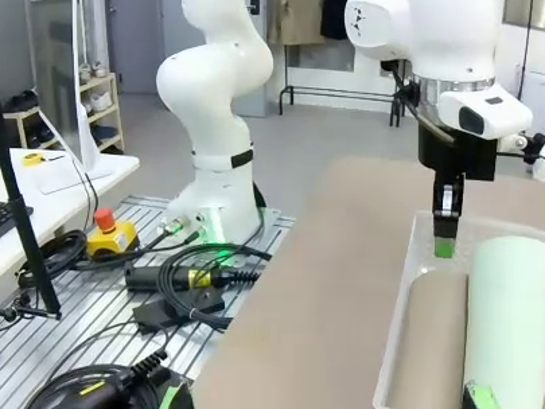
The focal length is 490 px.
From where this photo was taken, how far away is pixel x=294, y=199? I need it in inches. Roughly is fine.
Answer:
Approximately 103 in.
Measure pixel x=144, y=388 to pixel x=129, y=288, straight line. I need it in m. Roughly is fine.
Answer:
They're about 0.25 m apart.
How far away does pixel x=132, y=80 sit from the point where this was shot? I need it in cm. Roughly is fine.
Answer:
It's about 459 cm away.
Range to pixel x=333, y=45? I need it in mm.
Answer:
About 3868 mm.
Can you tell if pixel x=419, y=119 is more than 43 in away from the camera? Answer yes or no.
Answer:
No.
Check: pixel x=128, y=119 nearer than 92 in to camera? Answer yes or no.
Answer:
No.
